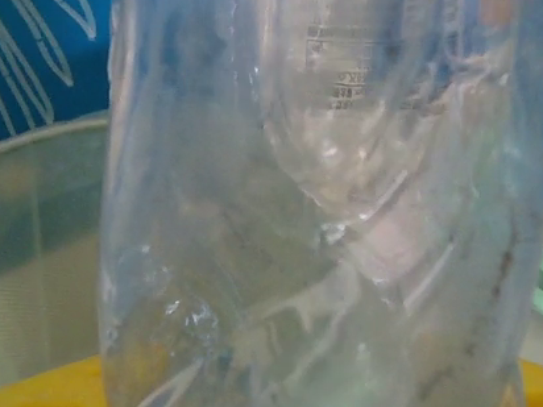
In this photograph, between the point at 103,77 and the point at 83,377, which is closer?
the point at 83,377

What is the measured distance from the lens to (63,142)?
0.333m

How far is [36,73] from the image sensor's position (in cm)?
36.2

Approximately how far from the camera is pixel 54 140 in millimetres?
331

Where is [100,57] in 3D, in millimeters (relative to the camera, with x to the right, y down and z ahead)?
(-126, -108, 379)

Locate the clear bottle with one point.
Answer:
[320,187]

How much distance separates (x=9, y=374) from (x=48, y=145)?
17.3cm

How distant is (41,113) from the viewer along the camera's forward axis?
382 millimetres

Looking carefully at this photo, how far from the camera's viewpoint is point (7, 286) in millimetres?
365

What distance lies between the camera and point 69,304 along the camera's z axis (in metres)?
0.413

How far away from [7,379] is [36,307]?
0.052 m

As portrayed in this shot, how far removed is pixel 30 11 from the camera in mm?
334

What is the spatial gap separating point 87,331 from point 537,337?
42.0cm

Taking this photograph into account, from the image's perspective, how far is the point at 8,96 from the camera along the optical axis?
362 millimetres

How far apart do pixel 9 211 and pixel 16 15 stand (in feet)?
0.421

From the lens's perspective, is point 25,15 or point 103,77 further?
point 103,77

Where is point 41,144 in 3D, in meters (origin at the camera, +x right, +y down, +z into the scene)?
(-0.146, -0.038, 0.329)
